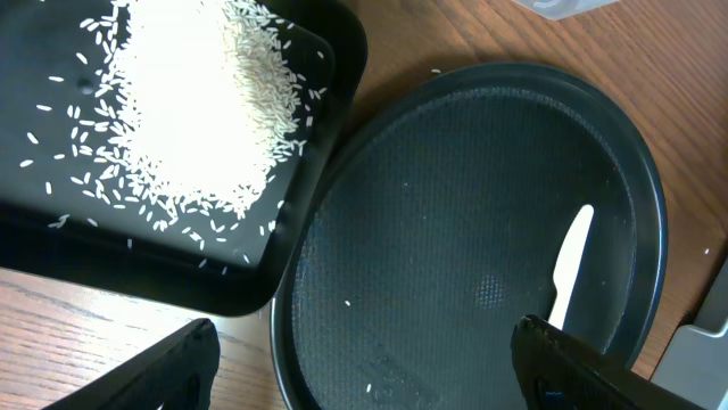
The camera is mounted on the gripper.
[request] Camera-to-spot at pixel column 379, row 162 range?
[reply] Looking through the camera, the spot at pixel column 379, row 162 is about 10.3 inches away.
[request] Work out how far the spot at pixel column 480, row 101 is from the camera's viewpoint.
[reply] The estimated depth of the spot at pixel column 480, row 101 from the camera is 11.0 inches.
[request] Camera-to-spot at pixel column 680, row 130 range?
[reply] The spot at pixel column 680, row 130 has a depth from the camera of 13.8 inches.
